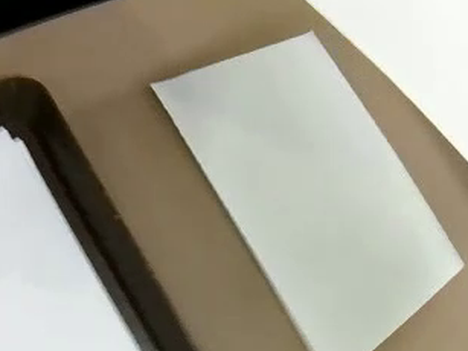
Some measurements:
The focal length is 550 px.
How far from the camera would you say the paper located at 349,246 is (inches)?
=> In camera coordinates, the paper located at 349,246 has a depth of 19.1 inches.
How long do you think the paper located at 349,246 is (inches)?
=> The maximum extent of the paper located at 349,246 is roughly 11.5 inches.
